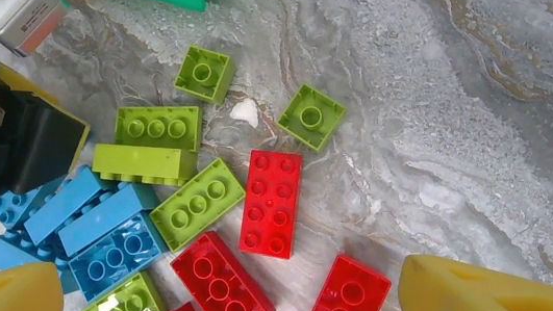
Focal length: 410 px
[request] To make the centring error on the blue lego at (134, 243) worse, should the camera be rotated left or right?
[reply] right
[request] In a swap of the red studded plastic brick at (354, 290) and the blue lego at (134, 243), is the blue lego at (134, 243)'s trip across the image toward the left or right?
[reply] right
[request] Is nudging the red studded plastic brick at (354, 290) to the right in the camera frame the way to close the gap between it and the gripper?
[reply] no
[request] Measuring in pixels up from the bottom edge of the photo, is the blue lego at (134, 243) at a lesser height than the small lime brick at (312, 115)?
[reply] yes
